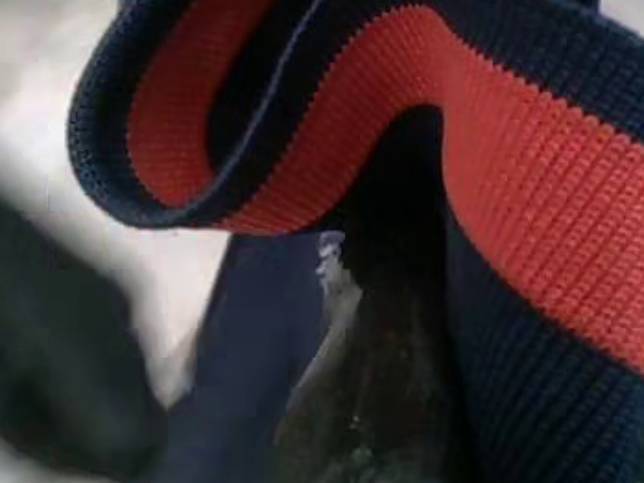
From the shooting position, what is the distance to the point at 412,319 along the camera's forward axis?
67 millimetres

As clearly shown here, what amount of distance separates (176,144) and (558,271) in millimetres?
48

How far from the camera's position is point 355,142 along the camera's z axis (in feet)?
0.257

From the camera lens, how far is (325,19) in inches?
2.76

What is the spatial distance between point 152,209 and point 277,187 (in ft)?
0.045

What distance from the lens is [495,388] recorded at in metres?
0.057

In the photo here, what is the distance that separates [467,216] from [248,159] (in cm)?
2.7

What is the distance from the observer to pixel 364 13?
0.224 ft

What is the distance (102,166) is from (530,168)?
0.156 feet

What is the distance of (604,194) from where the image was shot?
0.052 metres

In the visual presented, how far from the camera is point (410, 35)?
0.067m

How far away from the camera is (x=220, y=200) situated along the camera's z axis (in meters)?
0.079

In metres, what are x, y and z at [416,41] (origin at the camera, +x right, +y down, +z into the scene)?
(0.009, -0.018, 0.067)

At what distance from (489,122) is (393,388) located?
23 millimetres

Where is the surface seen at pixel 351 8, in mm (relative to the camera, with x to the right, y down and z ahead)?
(3, -22, 69)

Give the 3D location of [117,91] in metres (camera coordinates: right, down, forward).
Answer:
(-0.021, -0.016, 0.081)

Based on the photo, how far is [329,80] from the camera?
2.90 inches
